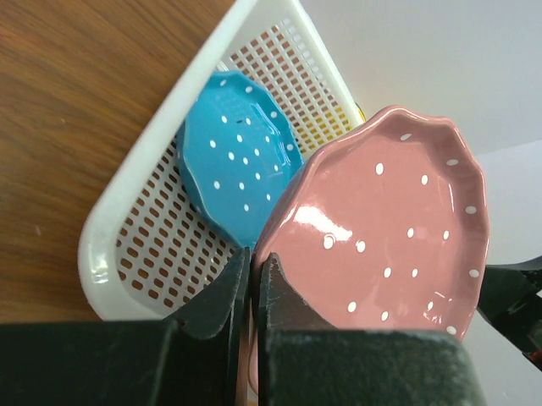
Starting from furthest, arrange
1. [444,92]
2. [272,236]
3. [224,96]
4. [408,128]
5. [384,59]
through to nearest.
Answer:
[444,92], [384,59], [224,96], [408,128], [272,236]

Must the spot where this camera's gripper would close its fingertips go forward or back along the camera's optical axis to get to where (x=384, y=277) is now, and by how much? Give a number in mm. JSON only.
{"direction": "forward", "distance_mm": 54}

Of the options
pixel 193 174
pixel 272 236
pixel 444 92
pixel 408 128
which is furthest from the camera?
pixel 444 92

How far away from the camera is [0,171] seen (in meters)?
0.195

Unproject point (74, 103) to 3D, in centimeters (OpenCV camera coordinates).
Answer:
(-14.7, -7.5, 23.9)

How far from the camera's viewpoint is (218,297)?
0.302 feet

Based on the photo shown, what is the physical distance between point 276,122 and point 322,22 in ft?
0.822

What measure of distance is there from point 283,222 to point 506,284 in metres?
0.274

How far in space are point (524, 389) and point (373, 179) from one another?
0.774 metres

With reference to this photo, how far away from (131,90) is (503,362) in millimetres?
865

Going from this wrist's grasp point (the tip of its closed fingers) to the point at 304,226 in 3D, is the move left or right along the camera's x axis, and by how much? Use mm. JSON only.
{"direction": "right", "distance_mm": 22}

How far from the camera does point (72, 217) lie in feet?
0.732

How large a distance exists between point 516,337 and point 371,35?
1.632ft

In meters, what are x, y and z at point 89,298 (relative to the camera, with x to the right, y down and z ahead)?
(-0.073, 0.036, 0.128)

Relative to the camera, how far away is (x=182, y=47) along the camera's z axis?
1.115 feet

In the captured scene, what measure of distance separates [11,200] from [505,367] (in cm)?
89.4

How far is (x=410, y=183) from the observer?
203 mm

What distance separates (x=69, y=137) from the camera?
9.11 inches

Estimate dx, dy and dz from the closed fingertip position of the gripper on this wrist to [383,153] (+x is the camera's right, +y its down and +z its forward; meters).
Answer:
(0.068, -0.054, 0.038)

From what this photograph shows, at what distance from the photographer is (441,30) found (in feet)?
1.805

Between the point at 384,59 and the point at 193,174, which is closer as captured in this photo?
the point at 193,174

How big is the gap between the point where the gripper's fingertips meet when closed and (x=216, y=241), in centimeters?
17.9

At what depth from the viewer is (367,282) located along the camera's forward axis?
0.194 metres

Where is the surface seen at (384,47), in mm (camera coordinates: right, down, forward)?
(193, -284, 587)

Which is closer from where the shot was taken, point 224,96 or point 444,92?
point 224,96

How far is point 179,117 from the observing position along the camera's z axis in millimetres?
179

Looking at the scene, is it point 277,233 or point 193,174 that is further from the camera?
point 193,174
